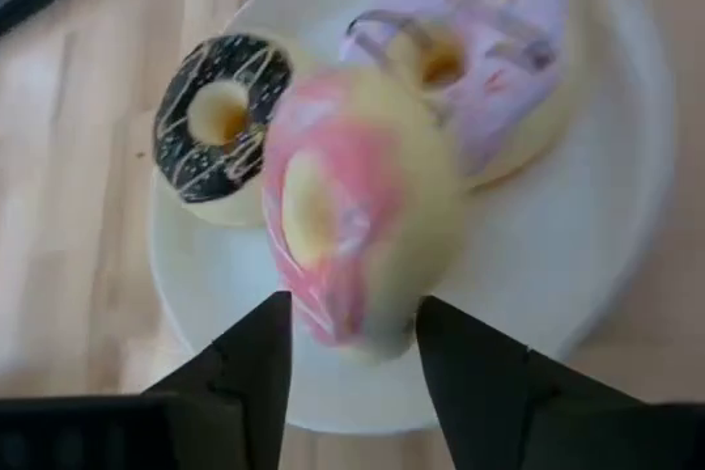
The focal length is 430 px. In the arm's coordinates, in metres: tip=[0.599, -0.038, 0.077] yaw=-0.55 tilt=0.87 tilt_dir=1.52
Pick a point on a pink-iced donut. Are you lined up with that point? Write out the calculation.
Pink-iced donut: pixel (351, 220)
Going straight down, the gripper lands at: (361, 314)
Error right in the image ≈ 0.008 m (measured parallel to the ground, though from here the point appears left of the landing spot)
Error up in the image ≈ 0.016 m
Image right, in the arm's axes = (cos(yaw), sin(yaw)) = (cos(-0.55), sin(-0.55)) = (0.853, -0.523)
Image up, in the arm's axes = (-sin(yaw), cos(yaw)) = (0.523, 0.853)
Move = error right × image right + error up × image up = 0.008 × (0.853, -0.523) + 0.016 × (0.523, 0.853) = (0.015, 0.009) m
Goal = tip + move = (0.599, -0.038) + (0.015, 0.009) = (0.614, -0.029) m
Distance to move = √(0.015² + 0.009²) = 0.017 m
Lined up (within 0.02 m)? 0.017 < 0.02, so yes
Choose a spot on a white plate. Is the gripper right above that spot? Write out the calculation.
White plate: pixel (604, 235)
Going straight down, the gripper lands at: (361, 314)
Error right in the image ≈ 0.061 m
Error up in the image ≈ 0.023 m
Image right, in the arm's axes = (cos(yaw), sin(yaw)) = (cos(-0.55), sin(-0.55)) = (0.853, -0.523)
Image up, in the arm's axes = (-sin(yaw), cos(yaw)) = (0.523, 0.853)
Move = error right × image right + error up × image up = 0.061 × (0.853, -0.523) + 0.023 × (0.523, 0.853) = (0.064, -0.012) m
Goal = tip + move = (0.599, -0.038) + (0.064, -0.012) = (0.663, -0.050) m
Distance to move = √(0.064² + (-0.012)²) = 0.065 m
Lined up (within 0.02 m)? 0.065 ≥ 0.02, so no
